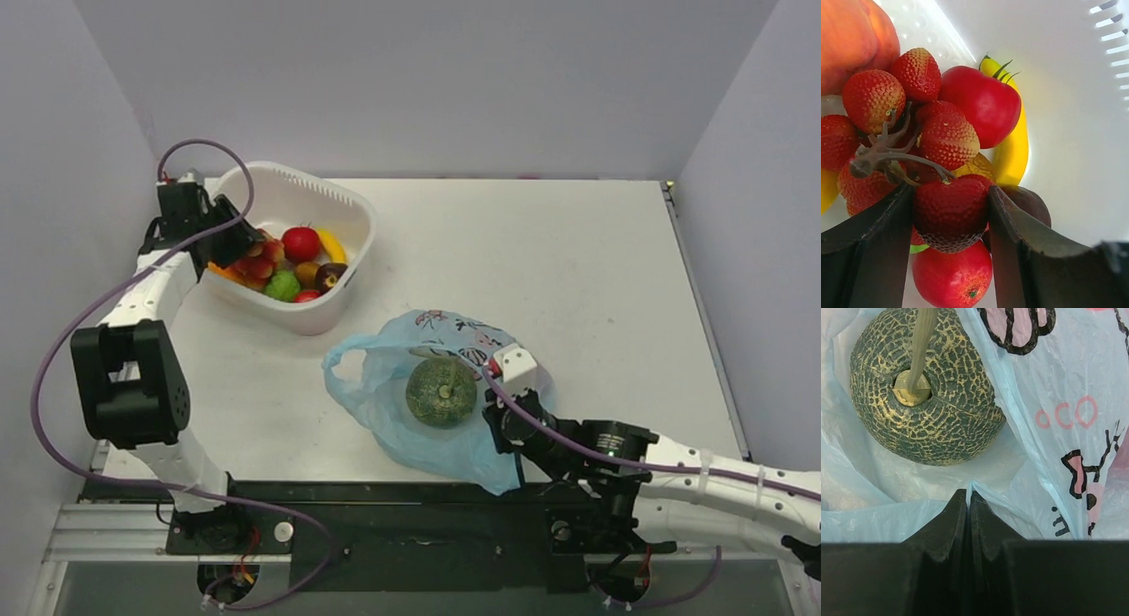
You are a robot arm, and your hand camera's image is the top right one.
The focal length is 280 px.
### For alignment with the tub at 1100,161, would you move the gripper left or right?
Right.

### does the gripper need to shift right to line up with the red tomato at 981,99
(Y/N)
Y.

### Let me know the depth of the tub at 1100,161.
285 millimetres.

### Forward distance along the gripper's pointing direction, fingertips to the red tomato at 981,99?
99 millimetres.

